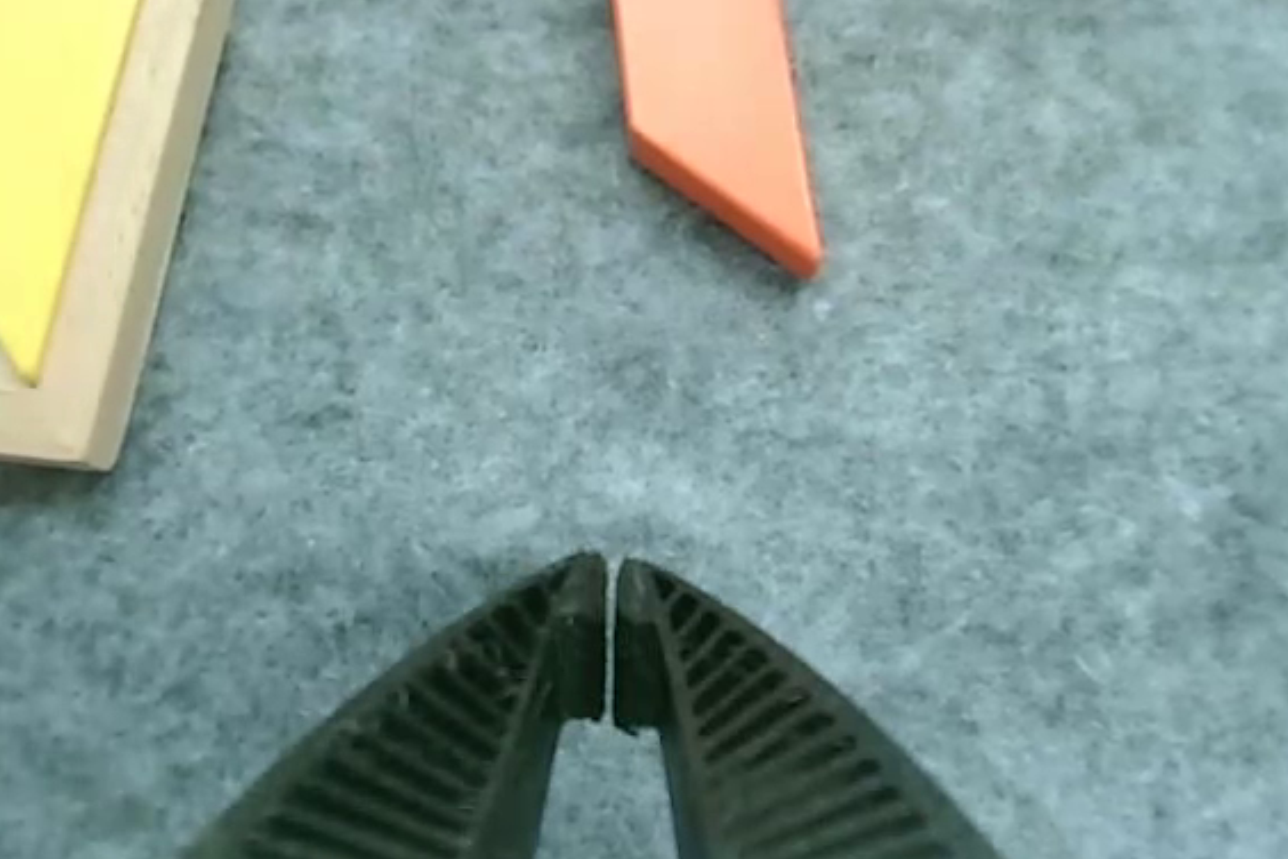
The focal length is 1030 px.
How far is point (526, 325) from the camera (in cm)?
15.4
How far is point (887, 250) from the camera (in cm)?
15.6
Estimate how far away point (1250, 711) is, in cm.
13.7
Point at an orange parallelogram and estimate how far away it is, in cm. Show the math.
Location: (709, 58)
Edges: (623, 83), (792, 55)
Span in the image = √((792 - 623)² + (83 - 55)²) = 171 px
Physical span ≈ 2.6 cm
Distance = focal length · physical span / span in the image = 1030 · 2.6 / 171 = 15.7 cm
